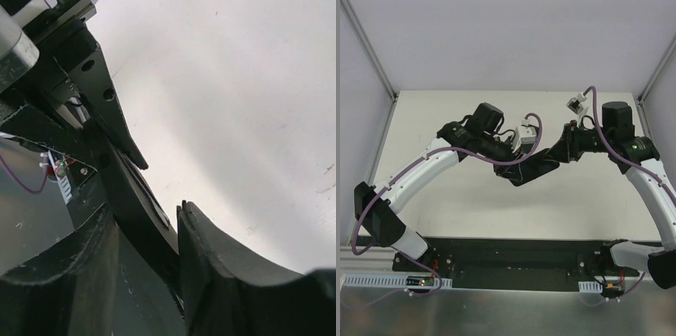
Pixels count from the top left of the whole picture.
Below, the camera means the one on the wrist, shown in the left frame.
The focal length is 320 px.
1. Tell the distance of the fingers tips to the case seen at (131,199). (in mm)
16mm
